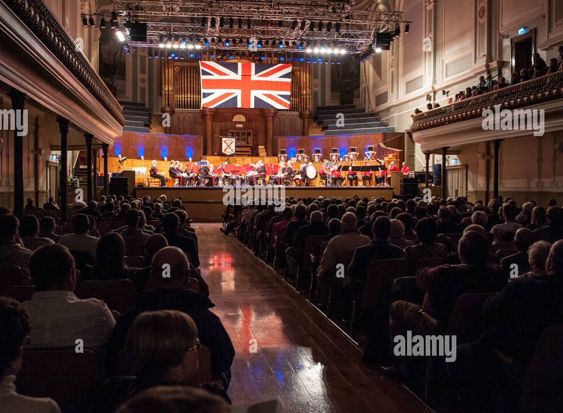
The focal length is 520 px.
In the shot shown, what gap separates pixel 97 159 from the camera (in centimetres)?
2100

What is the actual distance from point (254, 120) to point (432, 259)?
21.9 meters

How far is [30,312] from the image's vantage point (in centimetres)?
207

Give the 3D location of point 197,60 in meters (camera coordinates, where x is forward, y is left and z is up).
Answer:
(25.52, 4.16, 7.19)

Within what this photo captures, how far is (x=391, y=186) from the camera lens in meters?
18.1

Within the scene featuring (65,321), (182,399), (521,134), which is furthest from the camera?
(521,134)

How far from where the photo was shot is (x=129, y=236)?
17.4 feet

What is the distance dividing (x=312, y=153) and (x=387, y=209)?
15.9 meters

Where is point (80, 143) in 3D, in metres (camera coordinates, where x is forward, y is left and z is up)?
(18.18, 7.19, 2.25)

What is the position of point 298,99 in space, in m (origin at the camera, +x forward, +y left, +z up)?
(26.45, -0.86, 5.42)

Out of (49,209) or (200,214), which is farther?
(200,214)

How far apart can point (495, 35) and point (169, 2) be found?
33.1 ft

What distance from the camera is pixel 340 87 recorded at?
27659 mm

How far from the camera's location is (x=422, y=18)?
2025 centimetres

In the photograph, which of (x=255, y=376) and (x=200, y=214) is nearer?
(x=255, y=376)

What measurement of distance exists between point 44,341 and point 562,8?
14450mm

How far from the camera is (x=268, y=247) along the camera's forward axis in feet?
29.7

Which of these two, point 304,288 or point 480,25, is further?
point 480,25

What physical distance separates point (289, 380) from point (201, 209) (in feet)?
45.8

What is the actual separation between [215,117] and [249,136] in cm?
188

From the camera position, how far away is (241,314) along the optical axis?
5.50 m

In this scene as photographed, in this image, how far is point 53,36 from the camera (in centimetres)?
813

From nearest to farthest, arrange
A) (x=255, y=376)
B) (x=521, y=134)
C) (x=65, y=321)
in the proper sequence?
1. (x=65, y=321)
2. (x=255, y=376)
3. (x=521, y=134)
